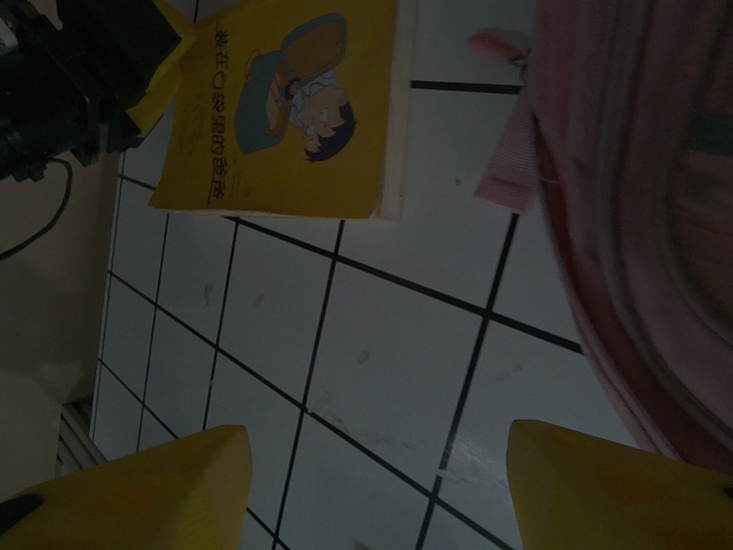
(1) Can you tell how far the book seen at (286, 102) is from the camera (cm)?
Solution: 27.2
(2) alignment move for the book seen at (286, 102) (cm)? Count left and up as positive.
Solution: (5.1, 4.7)
